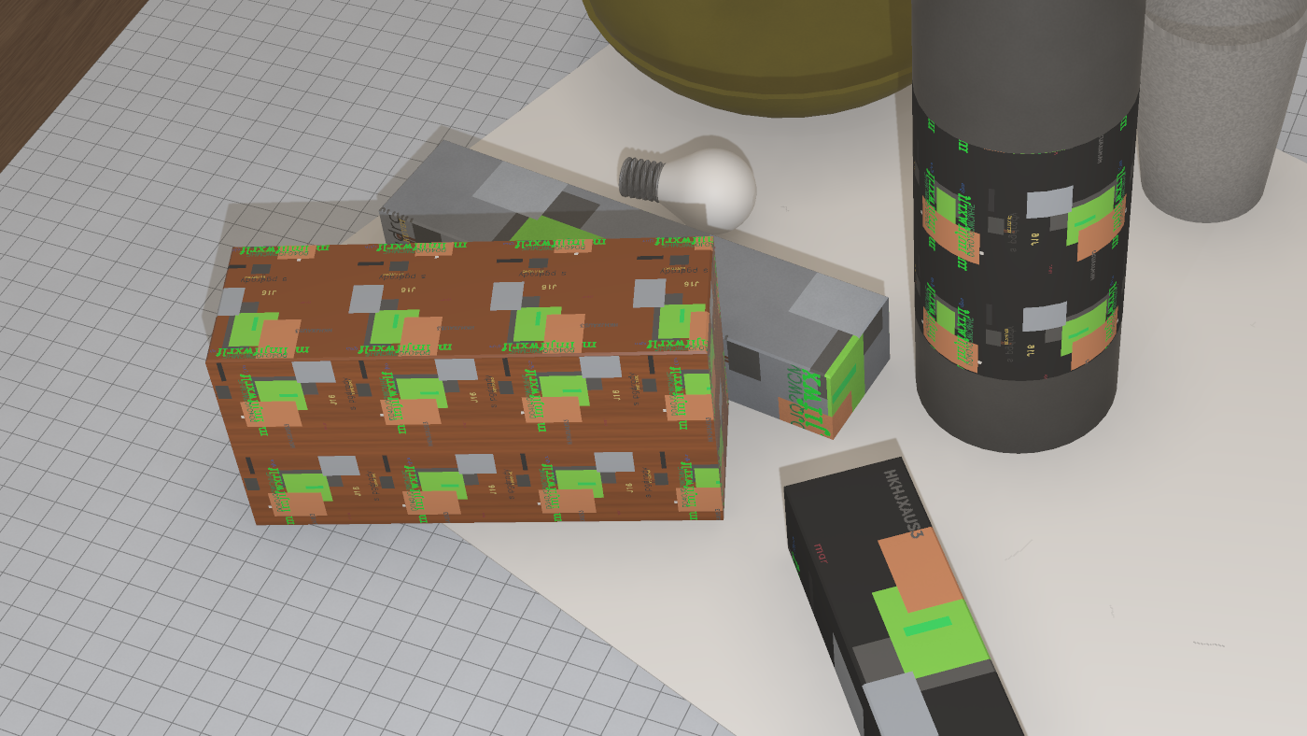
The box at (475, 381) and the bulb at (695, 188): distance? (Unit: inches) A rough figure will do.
7
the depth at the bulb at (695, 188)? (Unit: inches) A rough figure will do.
39
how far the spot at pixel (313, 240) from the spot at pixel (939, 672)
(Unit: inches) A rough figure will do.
14
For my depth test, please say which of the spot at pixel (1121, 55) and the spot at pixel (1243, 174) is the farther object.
spot at pixel (1243, 174)
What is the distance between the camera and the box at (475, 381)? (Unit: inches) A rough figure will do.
34
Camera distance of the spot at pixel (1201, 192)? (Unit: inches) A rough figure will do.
39
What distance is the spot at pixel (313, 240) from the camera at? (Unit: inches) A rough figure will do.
41
